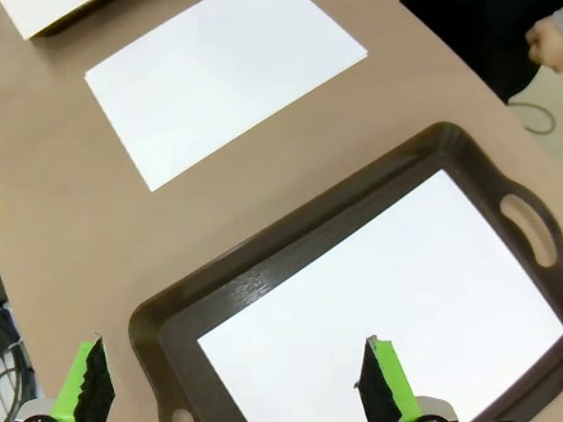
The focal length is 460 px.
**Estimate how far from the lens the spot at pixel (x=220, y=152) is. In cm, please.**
The z-distance from the camera to the spot at pixel (x=220, y=152) is 49.5 centimeters.

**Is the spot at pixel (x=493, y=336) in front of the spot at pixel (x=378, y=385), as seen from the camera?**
No.

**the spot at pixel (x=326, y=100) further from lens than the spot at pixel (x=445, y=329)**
Yes.

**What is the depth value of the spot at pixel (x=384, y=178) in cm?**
From where the picture was taken, the spot at pixel (x=384, y=178) is about 45.6 centimeters away.

